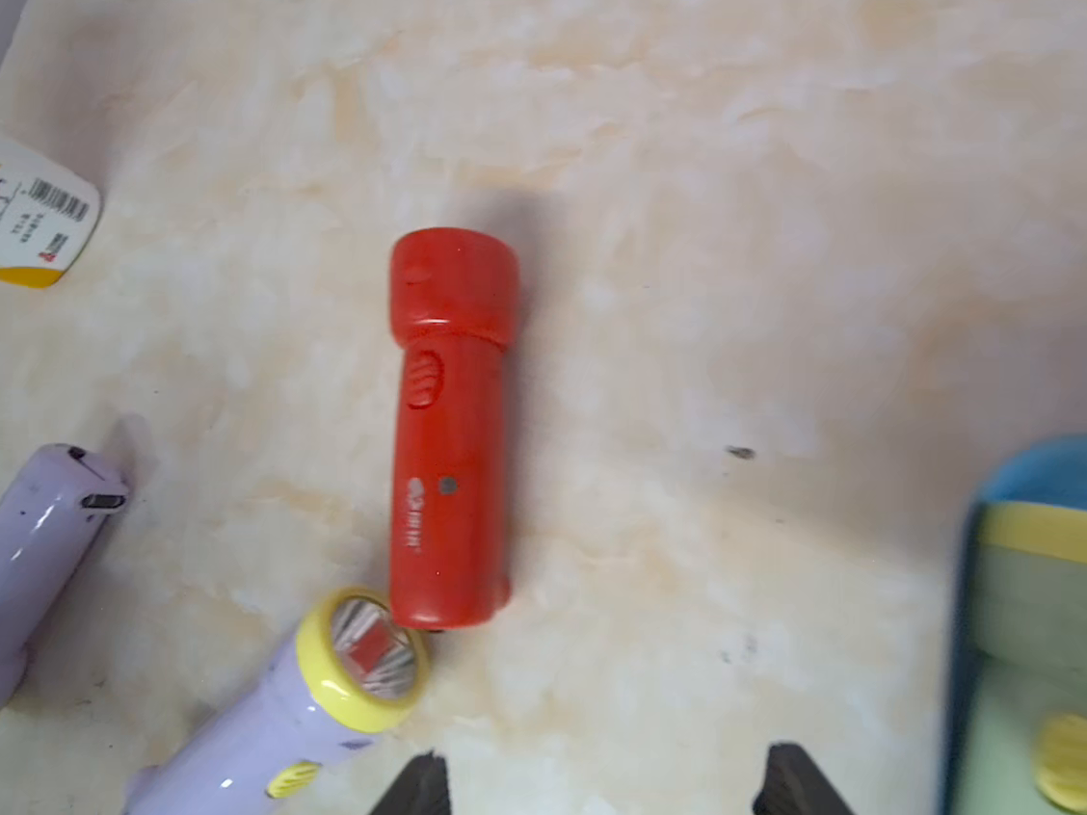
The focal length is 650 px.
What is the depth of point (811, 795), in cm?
8.1
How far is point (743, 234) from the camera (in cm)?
23.0
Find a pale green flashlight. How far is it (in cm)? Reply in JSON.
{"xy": [1076, 746], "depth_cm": 13.4}
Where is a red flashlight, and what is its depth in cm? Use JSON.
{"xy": [449, 436], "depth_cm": 21.4}
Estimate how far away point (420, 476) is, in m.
0.21
